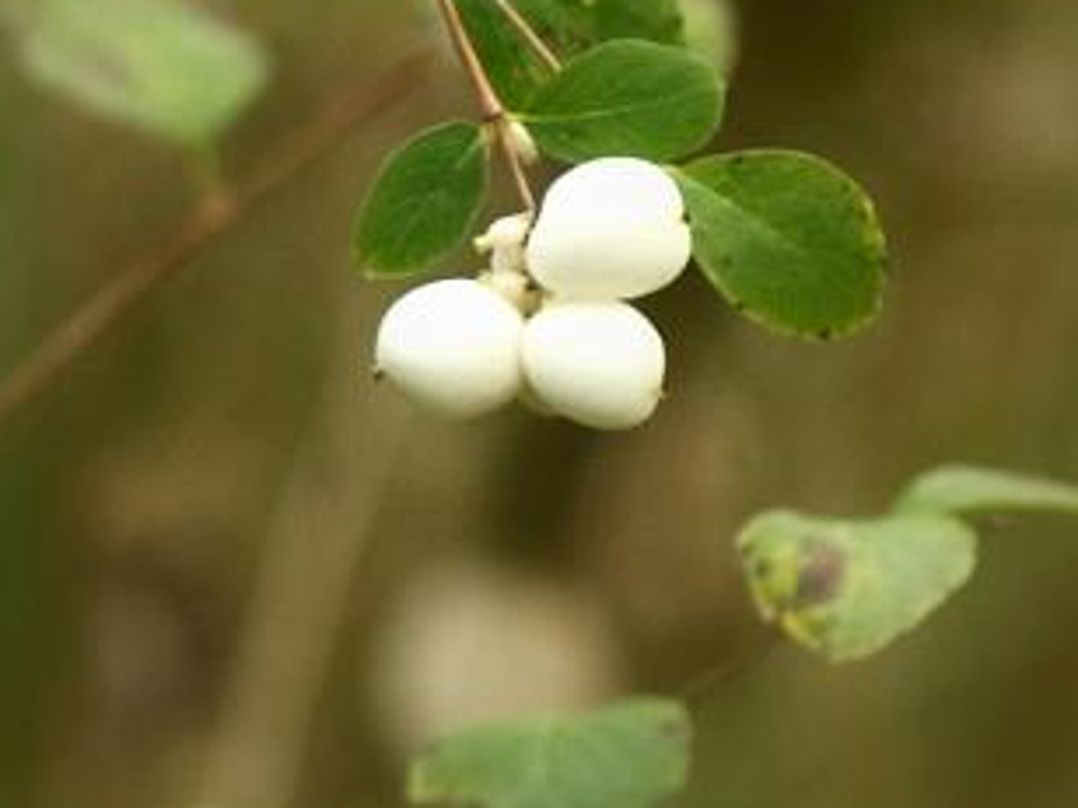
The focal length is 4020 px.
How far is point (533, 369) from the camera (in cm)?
26.5
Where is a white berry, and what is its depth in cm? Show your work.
Position in the image: (610, 232)
Edges: (530, 264), (680, 204)
Size in the image = √((680 − 530)² + (264 − 204)²) = 162 px
Actual size ≈ 1.0 cm
Distance from the camera = focal length × actual size / size in the image = 4020 × 1.0 / 162 = 24.8 cm
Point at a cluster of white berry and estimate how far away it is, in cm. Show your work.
Position in the image: (551, 306)
Edges: (414, 400), (680, 215)
Size in the image = √((680 − 414)² + (400 − 215)²) = 324 px
Actual size ≈ 2.1 cm
Distance from the camera = focal length × actual size / size in the image = 4020 × 2.1 / 324 = 26.1 cm
